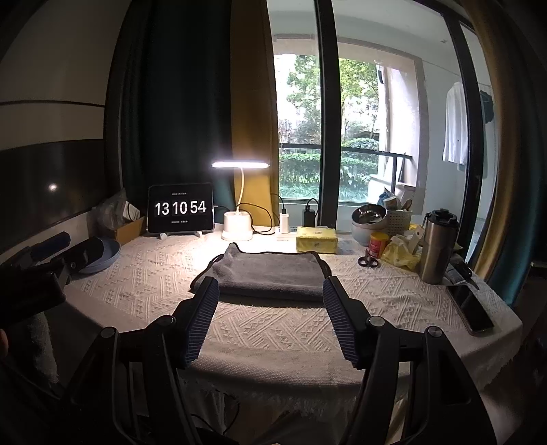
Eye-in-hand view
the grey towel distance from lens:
472 mm
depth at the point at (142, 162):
728 mm
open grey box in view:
no
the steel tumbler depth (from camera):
365 mm
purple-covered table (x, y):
not in this picture
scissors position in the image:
(368, 262)
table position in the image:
(274, 346)
